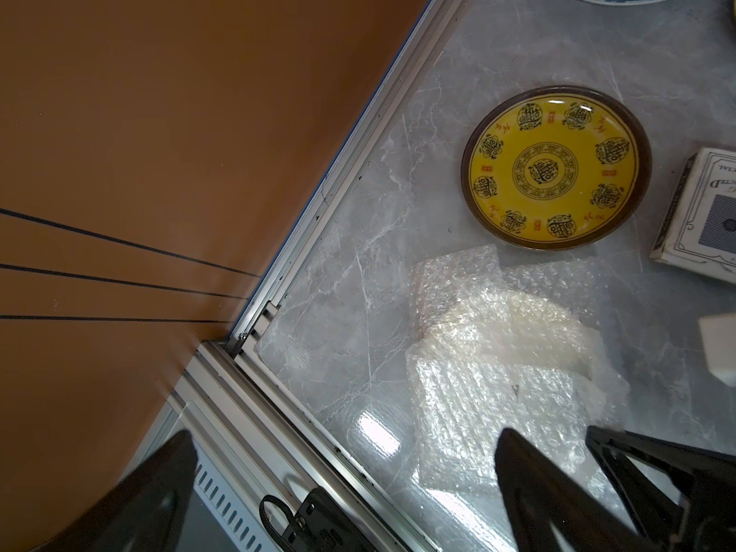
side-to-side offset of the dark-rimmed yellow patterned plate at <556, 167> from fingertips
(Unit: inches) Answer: 7.8 inches right
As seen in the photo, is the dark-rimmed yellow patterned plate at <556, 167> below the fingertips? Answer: Nope
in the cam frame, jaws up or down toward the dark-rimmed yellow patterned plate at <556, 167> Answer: Up
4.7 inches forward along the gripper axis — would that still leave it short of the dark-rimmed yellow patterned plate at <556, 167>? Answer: Yep
